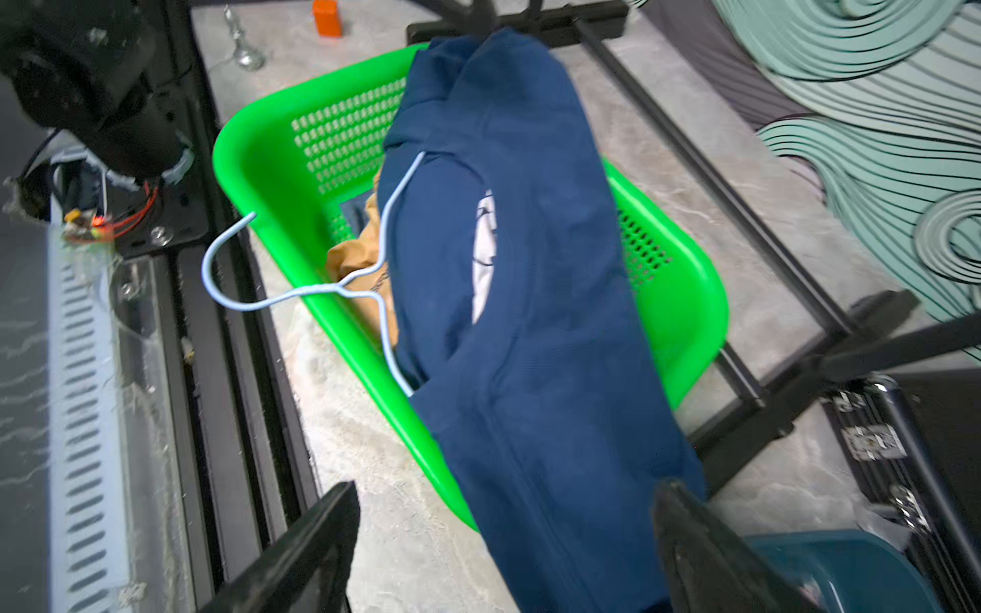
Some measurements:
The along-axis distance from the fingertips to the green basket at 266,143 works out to 24.1 centimeters.
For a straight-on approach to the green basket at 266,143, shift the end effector 19.3 centimeters left and 7.1 centimeters up.
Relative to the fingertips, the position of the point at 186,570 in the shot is lower.
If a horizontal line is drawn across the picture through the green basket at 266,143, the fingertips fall below it.
